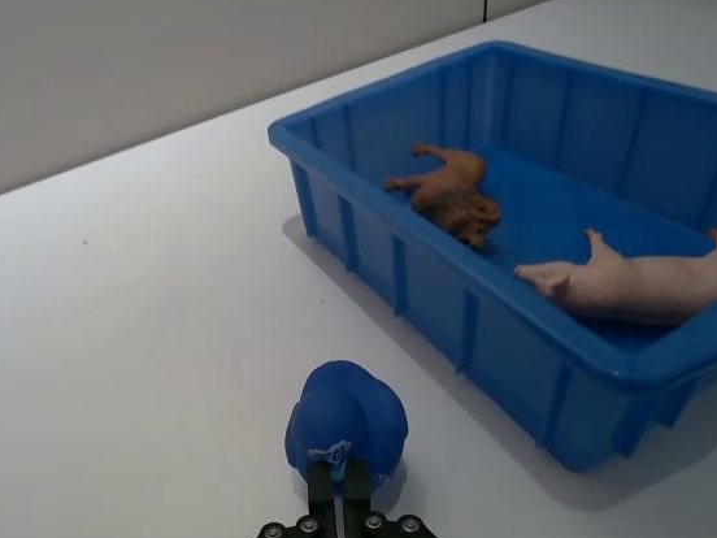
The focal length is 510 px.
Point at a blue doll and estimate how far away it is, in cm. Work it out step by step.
Position in the image: (347, 421)
Endpoints: (293, 412), (405, 438)
Apparent size = sqrt((405 - 293)^2 + (438 - 412)^2) = 115 px
True size ≈ 4.1 cm
Distance = focal length * true size / apparent size = 510 * 4.1 / 115 = 18.2 cm
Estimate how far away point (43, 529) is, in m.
0.188
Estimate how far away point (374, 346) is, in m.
0.247
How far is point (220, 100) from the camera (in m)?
0.497
